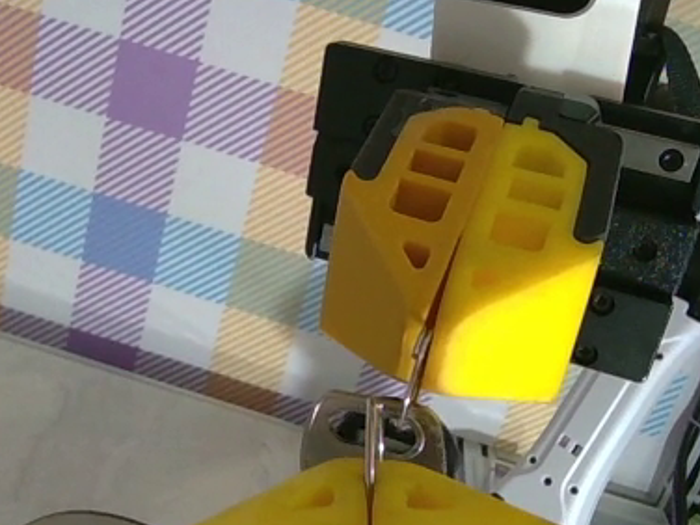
Input: Compare the point at (140, 457) with the point at (585, 45): which one is closer to the camera?
[A] the point at (585, 45)
[B] the point at (140, 457)
Output: [A]
Input: The point at (252, 430) vs the point at (440, 343): is the first one farther from the camera?
[A] No
[B] Yes
Output: [B]
Input: For this image, is the point at (520, 6) less than 30 centimetres away from the camera?
[A] No
[B] Yes
Output: [B]
Input: what's the real distance the point at (43, 10) to the point at (585, 45)
[A] 149.9 centimetres
[B] 630.9 centimetres
[C] 73.1 centimetres
[D] 307.6 centimetres
Output: [C]
Input: Estimate depth: the point at (43, 10).
[A] 76.4 centimetres
[B] 138.1 centimetres
Output: [A]
Input: How far does the point at (205, 391) lie from the point of view of this shot?
[A] 90.4 centimetres
[B] 45.9 centimetres
Output: [A]
